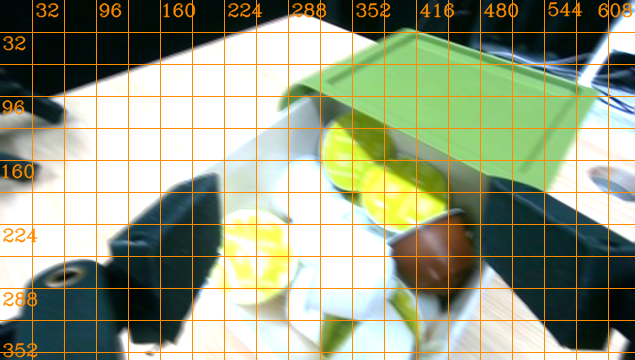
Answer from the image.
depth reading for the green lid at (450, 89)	20.3 centimetres
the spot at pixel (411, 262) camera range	16.2 centimetres
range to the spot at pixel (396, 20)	143.2 centimetres
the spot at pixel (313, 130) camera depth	22.6 centimetres
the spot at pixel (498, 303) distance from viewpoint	23.5 centimetres
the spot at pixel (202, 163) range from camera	33.4 centimetres
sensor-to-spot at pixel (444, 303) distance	19.4 centimetres
